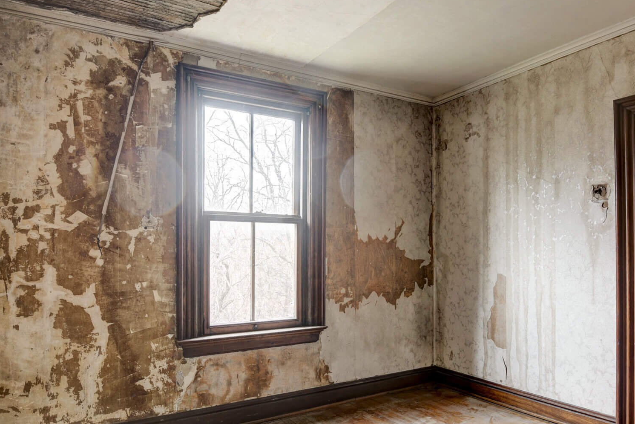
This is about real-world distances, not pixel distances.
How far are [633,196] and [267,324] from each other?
2867 millimetres

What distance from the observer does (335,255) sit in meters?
4.30

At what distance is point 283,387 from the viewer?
3.95 meters

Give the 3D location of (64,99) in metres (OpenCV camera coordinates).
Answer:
(-1.62, -0.72, 3.30)

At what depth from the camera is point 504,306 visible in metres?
4.05

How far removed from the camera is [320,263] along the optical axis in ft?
13.8

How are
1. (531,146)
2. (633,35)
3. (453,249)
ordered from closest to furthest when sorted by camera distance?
1. (633,35)
2. (531,146)
3. (453,249)

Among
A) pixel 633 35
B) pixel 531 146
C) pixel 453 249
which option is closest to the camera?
pixel 633 35

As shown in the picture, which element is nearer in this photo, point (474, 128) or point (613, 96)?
point (613, 96)

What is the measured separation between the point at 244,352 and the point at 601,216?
2.85 meters

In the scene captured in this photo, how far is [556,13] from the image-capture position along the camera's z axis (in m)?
3.09

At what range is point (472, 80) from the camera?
4407 millimetres

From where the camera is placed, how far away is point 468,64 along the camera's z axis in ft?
13.3

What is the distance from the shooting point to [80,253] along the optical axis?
3.28 meters

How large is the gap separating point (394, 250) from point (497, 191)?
1.12 m

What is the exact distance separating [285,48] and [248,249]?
160 centimetres

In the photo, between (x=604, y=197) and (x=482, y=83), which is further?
(x=482, y=83)

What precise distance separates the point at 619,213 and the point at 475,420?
1888 mm

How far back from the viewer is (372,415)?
3.86m

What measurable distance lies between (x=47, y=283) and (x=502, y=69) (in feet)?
12.5

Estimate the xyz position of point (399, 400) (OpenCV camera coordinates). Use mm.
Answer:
(735, 1679, 4225)

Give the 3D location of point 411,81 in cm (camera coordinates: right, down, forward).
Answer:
(89, -122, 449)

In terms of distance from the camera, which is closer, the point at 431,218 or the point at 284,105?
the point at 284,105
